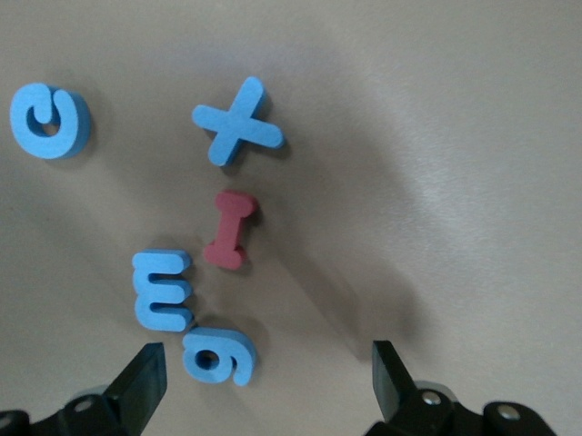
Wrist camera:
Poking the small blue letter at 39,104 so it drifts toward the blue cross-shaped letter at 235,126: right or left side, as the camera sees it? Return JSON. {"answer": "left"}
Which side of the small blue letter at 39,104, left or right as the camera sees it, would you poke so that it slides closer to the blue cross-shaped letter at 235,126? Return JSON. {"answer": "left"}
